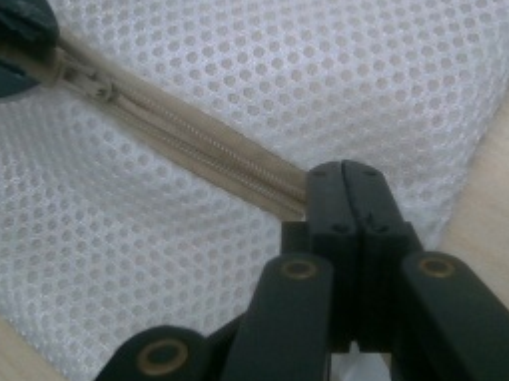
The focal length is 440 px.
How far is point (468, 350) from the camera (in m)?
0.05
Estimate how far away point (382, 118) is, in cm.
11.3
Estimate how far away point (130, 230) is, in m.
0.12
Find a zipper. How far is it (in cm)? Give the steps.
Pixel: (202, 144)
Edge pixels: (137, 134), (162, 91)
Span in the image = √((162 - 137)² + (134 - 91)²) = 50 px
Real span ≈ 1.4 cm
Distance = focal length · real span / span in the image = 440 · 1.4 / 50 = 12.3 cm
